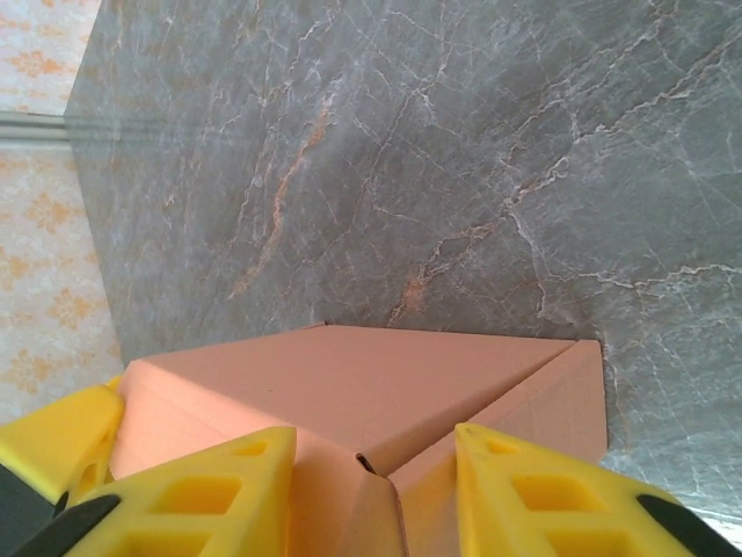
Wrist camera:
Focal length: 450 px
Please estimate how far the box @ (x=348, y=389) lies ahead of the gripper tips along its pointing axis. Report lengths in centimetres. Reply in plain English. In the pointing direction, the distance still to close between the jaws and the box @ (x=348, y=389) is 3 centimetres.
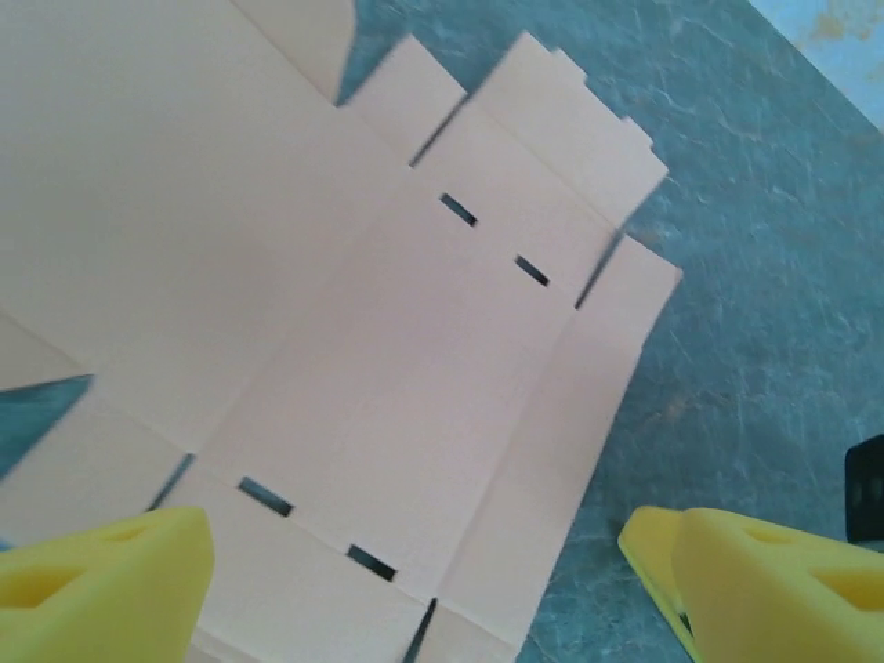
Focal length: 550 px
Please estimate how far the paper box @ (x=346, y=304) lies ahead of the gripper tips along its pointing axis. Report lengths in centimetres. Reply in plain English. In the pointing direction, the distance still to close between the jaws and the paper box @ (x=346, y=304) is 13 centimetres.
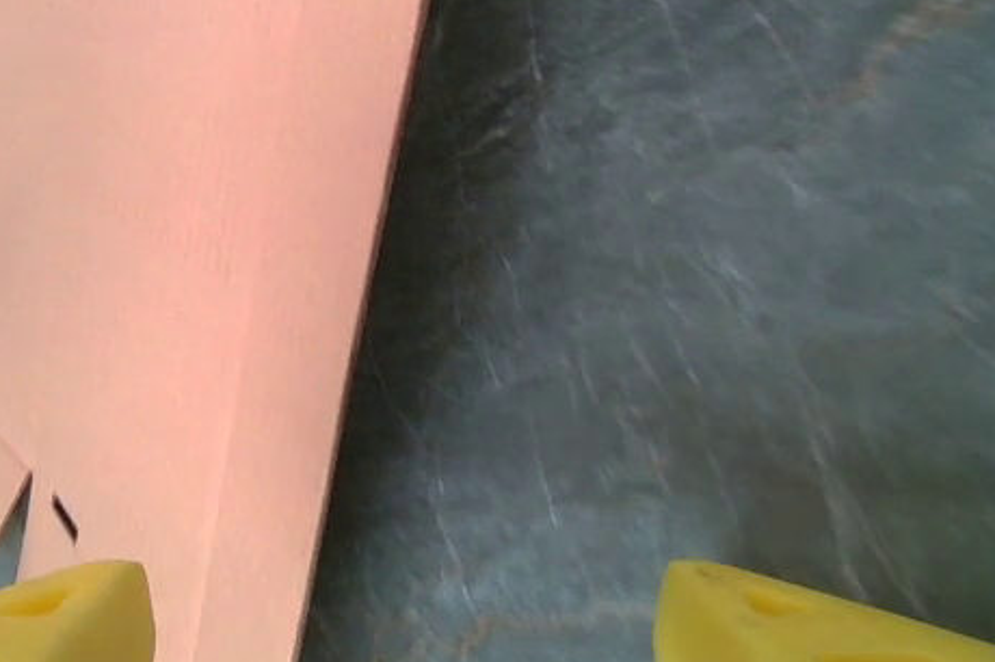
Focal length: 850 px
Please estimate how far the paper box @ (x=111, y=202) lies ahead of the gripper tips along its pointing axis. Report lengths in centimetres. Reply in plain English. In the pointing direction, the distance still to close between the jaws and the paper box @ (x=111, y=202) is 12 centimetres.
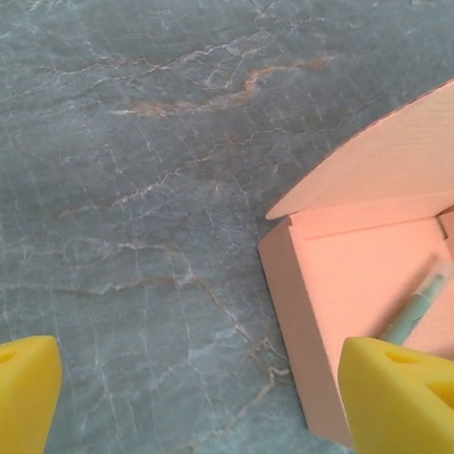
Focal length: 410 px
Please estimate how far the box @ (x=379, y=286) lies ahead of the gripper tips along its pointing axis. Report lengths in centimetres. Reply in plain English. In the pointing direction, the distance still to close between the jaws and the box @ (x=379, y=286) is 14 centimetres.
